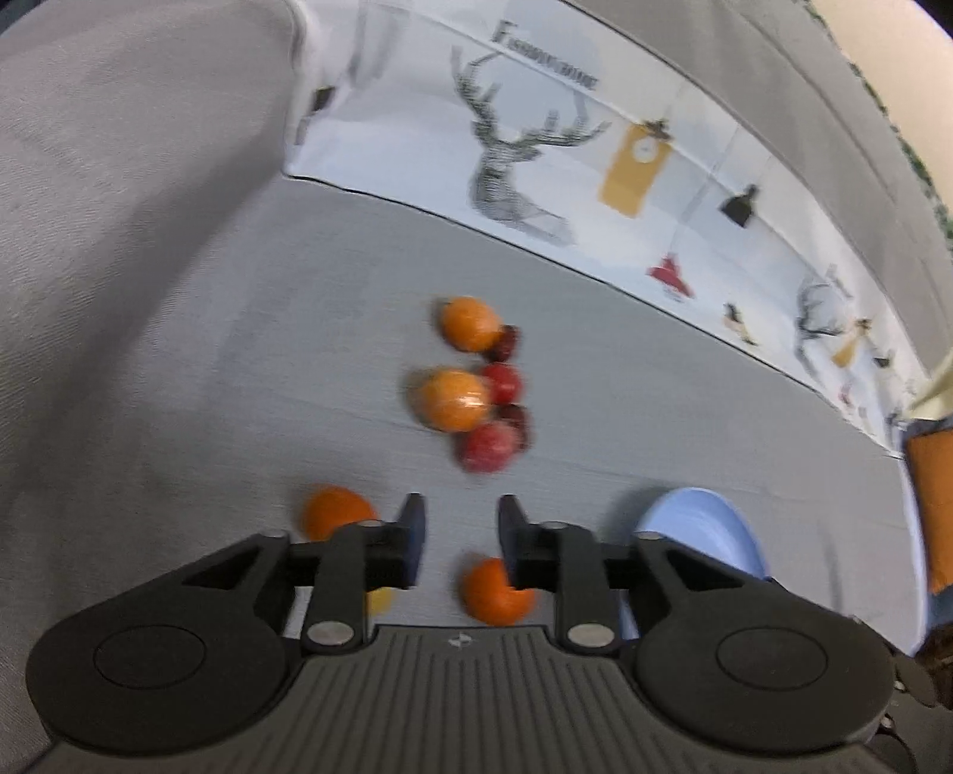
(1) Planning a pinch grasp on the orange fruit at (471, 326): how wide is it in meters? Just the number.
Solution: 0.042
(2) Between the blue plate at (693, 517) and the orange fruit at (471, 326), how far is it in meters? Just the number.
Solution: 0.238
